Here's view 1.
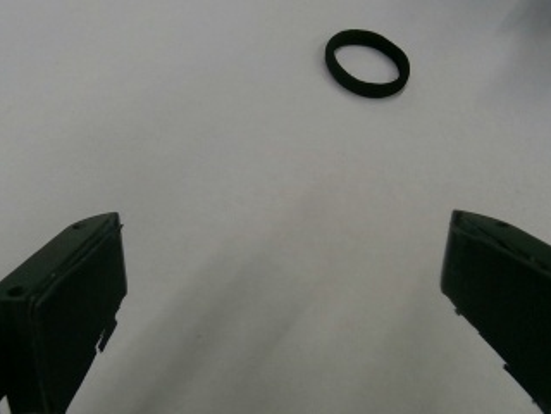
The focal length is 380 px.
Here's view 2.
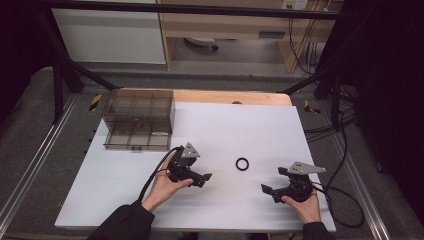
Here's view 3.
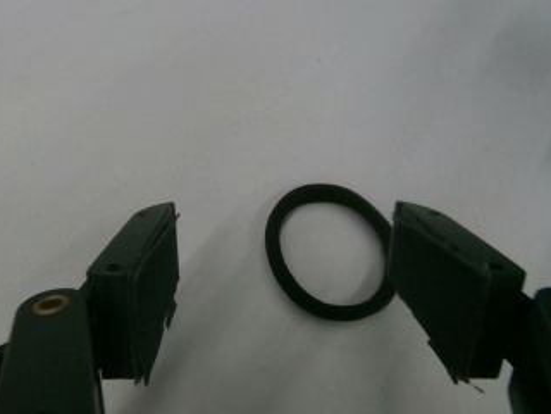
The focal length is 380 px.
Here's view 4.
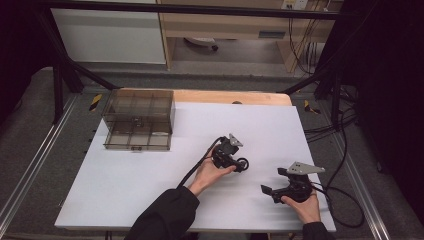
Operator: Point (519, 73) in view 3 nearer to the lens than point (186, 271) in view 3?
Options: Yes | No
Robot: No
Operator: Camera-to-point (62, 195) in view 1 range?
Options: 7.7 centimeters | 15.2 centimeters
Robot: 15.2 centimeters
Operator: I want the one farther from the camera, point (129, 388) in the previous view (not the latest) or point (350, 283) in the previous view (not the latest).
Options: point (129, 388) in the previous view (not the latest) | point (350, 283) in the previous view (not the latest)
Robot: point (350, 283) in the previous view (not the latest)
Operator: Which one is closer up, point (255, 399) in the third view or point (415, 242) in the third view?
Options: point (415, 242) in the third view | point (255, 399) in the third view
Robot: point (415, 242) in the third view
